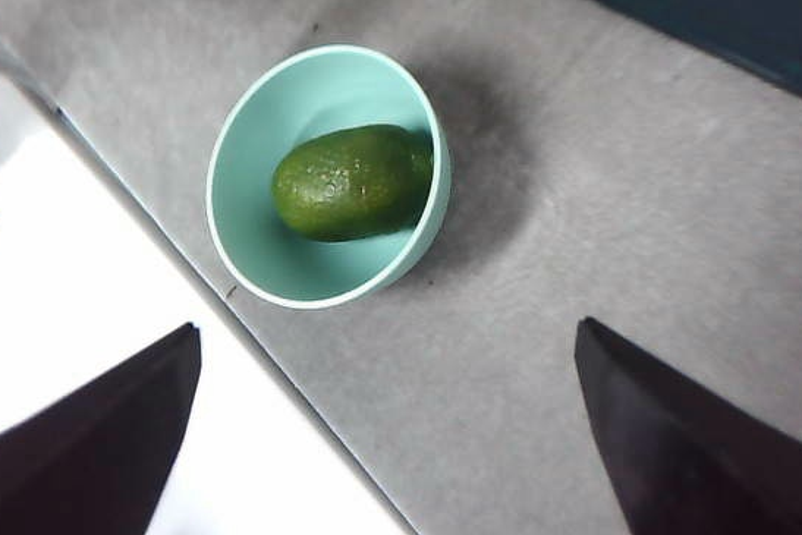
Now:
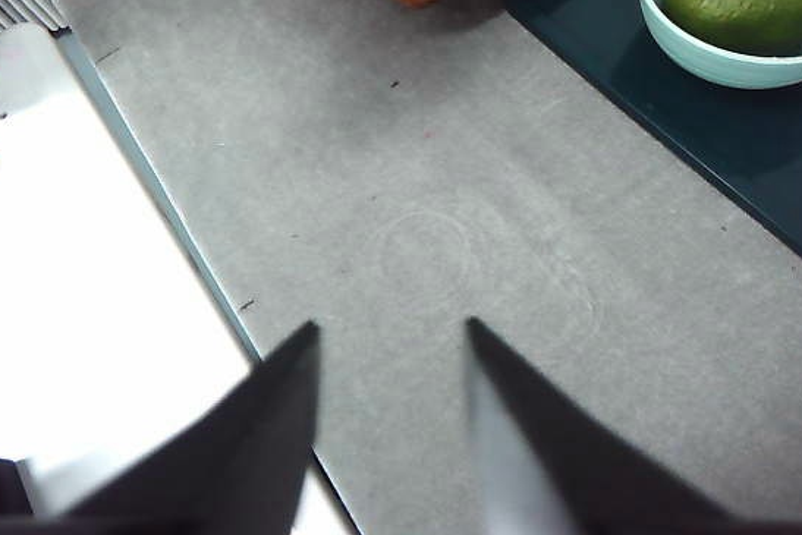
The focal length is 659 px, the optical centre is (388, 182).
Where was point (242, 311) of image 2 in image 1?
[229, 298]
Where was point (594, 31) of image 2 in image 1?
out of view
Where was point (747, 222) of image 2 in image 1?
[702, 61]
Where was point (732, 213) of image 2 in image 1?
[684, 55]
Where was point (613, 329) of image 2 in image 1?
[578, 221]
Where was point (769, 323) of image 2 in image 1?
[745, 169]
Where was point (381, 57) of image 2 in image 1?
[297, 3]
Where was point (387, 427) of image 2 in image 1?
[379, 377]
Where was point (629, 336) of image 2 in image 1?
[596, 224]
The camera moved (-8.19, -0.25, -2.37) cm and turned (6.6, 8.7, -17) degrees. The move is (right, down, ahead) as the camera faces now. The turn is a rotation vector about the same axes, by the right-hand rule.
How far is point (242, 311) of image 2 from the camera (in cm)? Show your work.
In image 1: (229, 298)
Lens distortion: small
Corrected for the turn = (229, 298) rotated by (-6.6, -8.7, 17) degrees = (73, 314)
Disparity in x = 73 - 242 = -169 px
Pixels from centre = 73 - 388 = -315 px
Depth = (focal length × move right - pixels from centre × move ahead) / disparity = (659 × (-8.19) - (-315) × (-2.37)) / (-169) = (-5397.21 - 746.55) / (-169) = -6143.76 / (-169) = 36.4 cm
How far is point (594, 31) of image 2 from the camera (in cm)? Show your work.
In image 1: out of view, so can't triangulate
Estimated depth ≈ 39.0 cm
